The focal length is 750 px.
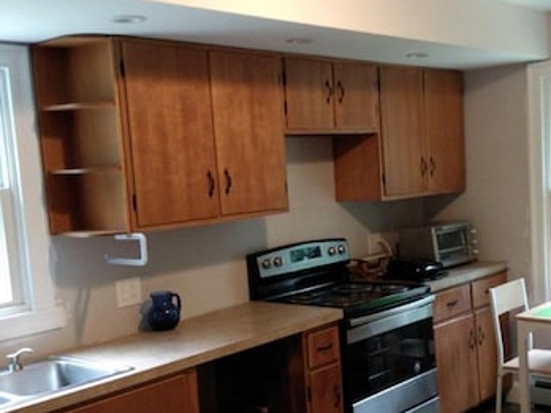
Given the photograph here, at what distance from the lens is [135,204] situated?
296cm

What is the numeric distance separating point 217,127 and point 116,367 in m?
1.12

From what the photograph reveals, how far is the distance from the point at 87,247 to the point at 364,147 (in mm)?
1684

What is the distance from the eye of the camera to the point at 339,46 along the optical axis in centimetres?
347

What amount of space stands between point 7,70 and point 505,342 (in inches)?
125

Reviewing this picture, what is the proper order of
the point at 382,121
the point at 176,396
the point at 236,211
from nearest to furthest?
1. the point at 176,396
2. the point at 236,211
3. the point at 382,121

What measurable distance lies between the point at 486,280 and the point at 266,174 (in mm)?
1689

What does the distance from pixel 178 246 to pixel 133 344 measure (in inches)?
22.7

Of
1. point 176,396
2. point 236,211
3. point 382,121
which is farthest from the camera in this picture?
point 382,121

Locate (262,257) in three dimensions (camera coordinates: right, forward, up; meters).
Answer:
(-0.07, 3.79, -0.26)

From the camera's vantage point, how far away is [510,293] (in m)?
4.18

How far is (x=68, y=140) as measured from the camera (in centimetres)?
317

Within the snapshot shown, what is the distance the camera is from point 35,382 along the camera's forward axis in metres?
2.84

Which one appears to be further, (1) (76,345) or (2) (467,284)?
(2) (467,284)

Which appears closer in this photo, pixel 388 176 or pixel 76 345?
pixel 76 345

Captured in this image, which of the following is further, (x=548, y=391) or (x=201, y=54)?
(x=548, y=391)

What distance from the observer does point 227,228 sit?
3718 millimetres

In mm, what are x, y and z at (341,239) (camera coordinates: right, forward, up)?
(374, 4263, -190)

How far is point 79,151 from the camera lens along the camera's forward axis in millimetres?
3148

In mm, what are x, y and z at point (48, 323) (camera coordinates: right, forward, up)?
(-905, 3060, -471)

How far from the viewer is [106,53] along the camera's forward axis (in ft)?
9.58

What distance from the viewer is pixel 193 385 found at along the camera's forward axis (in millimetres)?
2805

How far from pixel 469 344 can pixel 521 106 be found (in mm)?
1450
